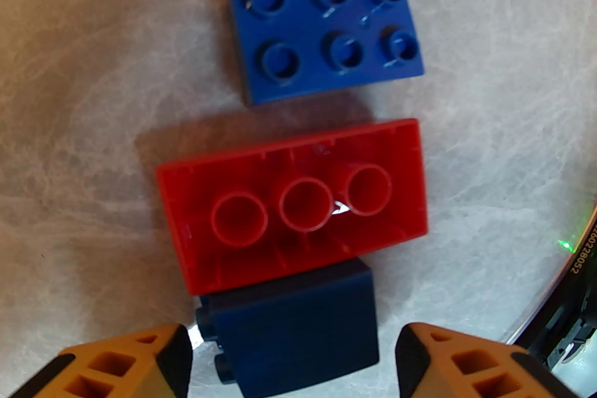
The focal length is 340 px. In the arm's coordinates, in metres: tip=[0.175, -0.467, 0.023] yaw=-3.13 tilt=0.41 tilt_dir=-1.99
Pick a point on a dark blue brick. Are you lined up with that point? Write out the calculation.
Dark blue brick: at (297, 332)
Spot straight below the gripper: (267, 324)
Error right in the picture ≈ 0.003 m
Error up in the picture ≈ 0.010 m, ignoring height (the point only appears below the landing spot because of the viewpoint)
Picture right, in the arm's axes = (cos(yaw), sin(yaw)) = (cos(-3.13), sin(-3.13)) = (-1.000, -0.012)
Picture up, in the arm's axes = (-sin(yaw), cos(yaw)) = (0.012, -1.000)
Move = error right × picture right + error up × picture up = 0.003 × (-1.000, -0.012) + 0.010 × (0.012, -1.000) = (-0.003, -0.010) m
New position = tip + move = (0.175, -0.467) + (-0.003, -0.010) = (0.172, -0.477) m
Distance to move = √((-0.003)² + (-0.010)²) = 0.010 m
Lined up (within 0.02 m)? 0.010 < 0.02, so yes
